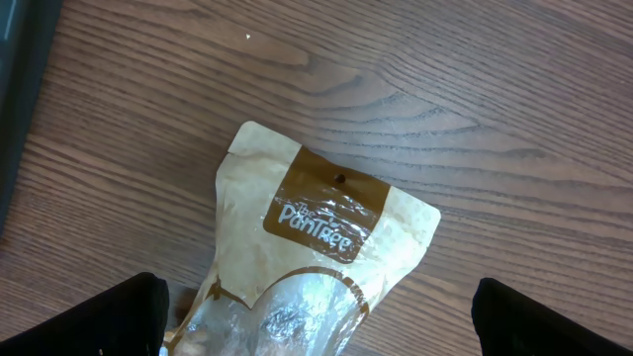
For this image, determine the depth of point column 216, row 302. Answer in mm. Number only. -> 210
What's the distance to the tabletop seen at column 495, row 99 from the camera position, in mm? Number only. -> 231
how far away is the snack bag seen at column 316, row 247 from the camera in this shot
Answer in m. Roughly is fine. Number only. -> 0.22
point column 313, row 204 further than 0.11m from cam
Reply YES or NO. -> YES
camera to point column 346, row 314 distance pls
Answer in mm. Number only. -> 226
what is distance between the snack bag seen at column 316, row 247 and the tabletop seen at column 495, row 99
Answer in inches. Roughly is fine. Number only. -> 7
